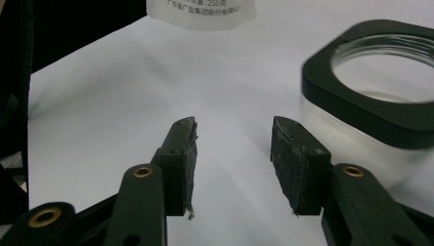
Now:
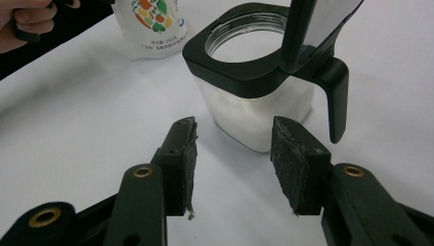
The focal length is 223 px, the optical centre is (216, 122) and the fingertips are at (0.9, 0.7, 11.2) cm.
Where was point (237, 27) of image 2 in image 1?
[363, 47]
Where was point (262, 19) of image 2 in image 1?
[400, 43]
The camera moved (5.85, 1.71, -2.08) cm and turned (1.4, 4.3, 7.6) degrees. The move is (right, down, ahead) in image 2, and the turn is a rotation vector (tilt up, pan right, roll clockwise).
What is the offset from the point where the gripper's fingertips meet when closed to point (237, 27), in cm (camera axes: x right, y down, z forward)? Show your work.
Match in image 1: (363, 47)
Lens distortion: small
Corrected for the turn = (363, 47) rotated by (-1.4, -4.3, -7.6) degrees = (329, 39)
Parallax in x = 329 - 237 = 92 px
Pixels from centre = 329 - 216 = 113 px
Depth = (focal length * move right - pixels from centre * move ahead) / parallax = (223 * 5.85 - 113 * (-2.08)) / 92 = (1304.55 - (-235.04)) / 92 = 1539.59 / 92 = 16.7 cm
Right of the camera = (x - centre x) * depth / focal length = (237 - 216) * 16.7 / 223 = 1.6 cm
Down from the camera = (y - centre y) * depth / focal length = (27 - 122) * 16.7 / 223 = -7.1 cm
From the fingertips = (right, down, depth) - fingertips = (1.6, -7.1, 16.7) - (0.9, 0.7, 11.2) = (0.7, -7.8, 5.5) cm
Between the fingers? no
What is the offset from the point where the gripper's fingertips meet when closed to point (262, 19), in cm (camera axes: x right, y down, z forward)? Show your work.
Match in image 1: (400, 43)
Lens distortion: small
Corrected for the turn = (400, 43) rotated by (-1.4, -4.3, -7.6) degrees = (361, 32)
Parallax in x = 361 - 262 = 99 px
Pixels from centre = 361 - 216 = 145 px
Depth = (focal length * move right - pixels from centre * move ahead) / parallax = (223 * 5.85 - 145 * (-2.08)) / 99 = (1304.55 - (-301.6)) / 99 = 1606.15 / 99 = 16.2 cm
Right of the camera = (x - centre x) * depth / focal length = (262 - 216) * 16.2 / 223 = 3.3 cm
Down from the camera = (y - centre y) * depth / focal length = (19 - 122) * 16.2 / 223 = -7.5 cm
From the fingertips = (right, down, depth) - fingertips = (3.3, -7.5, 16.2) - (0.9, 0.7, 11.2) = (2.4, -8.2, 5.0) cm
Between the fingers? no
